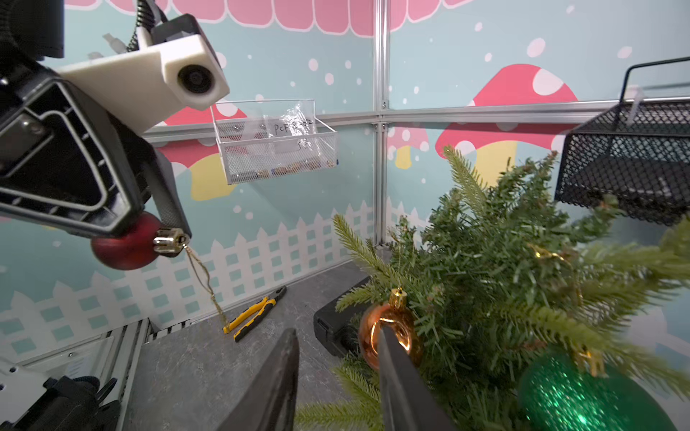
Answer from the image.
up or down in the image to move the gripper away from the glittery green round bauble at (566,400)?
Up.
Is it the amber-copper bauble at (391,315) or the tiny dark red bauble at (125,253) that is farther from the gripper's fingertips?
The tiny dark red bauble.
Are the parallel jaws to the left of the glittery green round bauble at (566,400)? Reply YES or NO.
YES.
